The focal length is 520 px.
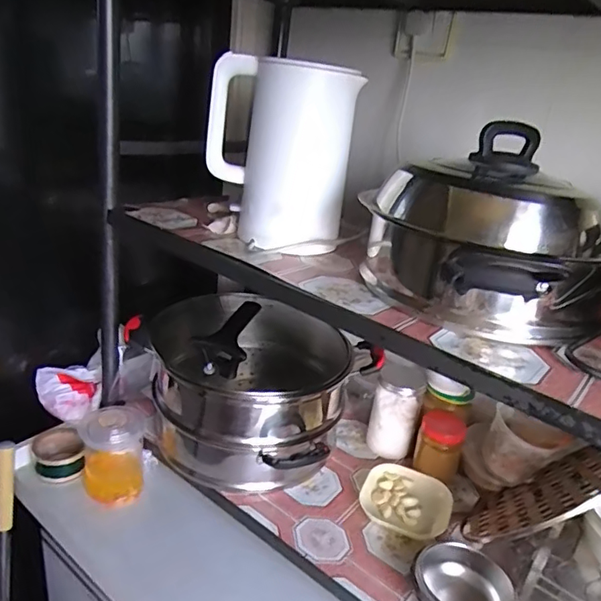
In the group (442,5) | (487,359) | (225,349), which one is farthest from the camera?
(442,5)

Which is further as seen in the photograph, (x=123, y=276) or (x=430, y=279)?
(x=123, y=276)

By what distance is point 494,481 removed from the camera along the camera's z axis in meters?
0.863

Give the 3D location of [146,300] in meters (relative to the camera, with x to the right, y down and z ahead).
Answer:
(-0.391, -0.001, 1.332)

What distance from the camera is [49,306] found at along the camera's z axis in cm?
121.7

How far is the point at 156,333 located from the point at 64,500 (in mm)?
322

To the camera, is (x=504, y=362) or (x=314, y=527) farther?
(x=314, y=527)

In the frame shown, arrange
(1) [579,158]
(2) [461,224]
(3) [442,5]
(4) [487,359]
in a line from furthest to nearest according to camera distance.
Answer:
(1) [579,158] → (3) [442,5] → (2) [461,224] → (4) [487,359]

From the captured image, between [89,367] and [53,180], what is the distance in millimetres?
404

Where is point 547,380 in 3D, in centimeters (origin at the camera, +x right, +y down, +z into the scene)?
(23.0, 7.5, 48.9)

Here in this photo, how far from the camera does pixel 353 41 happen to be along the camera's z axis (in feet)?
3.048

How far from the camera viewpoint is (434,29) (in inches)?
33.39

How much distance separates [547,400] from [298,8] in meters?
0.840

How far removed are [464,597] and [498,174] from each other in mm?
532

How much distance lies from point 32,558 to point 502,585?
119.3 centimetres

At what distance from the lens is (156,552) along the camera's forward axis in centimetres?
86.1

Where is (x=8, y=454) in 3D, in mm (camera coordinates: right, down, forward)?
(-494, 260, 886)

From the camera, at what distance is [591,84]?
0.830m

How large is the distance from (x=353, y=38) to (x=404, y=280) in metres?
0.531

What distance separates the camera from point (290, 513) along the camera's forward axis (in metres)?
0.805

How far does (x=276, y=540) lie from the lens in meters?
0.748

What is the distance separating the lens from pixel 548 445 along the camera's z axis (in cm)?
81.6
